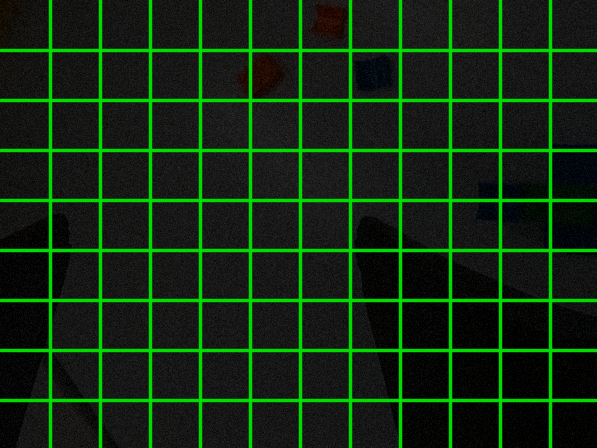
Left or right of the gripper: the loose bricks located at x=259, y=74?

Right.

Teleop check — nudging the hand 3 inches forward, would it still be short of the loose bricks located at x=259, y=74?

Yes.

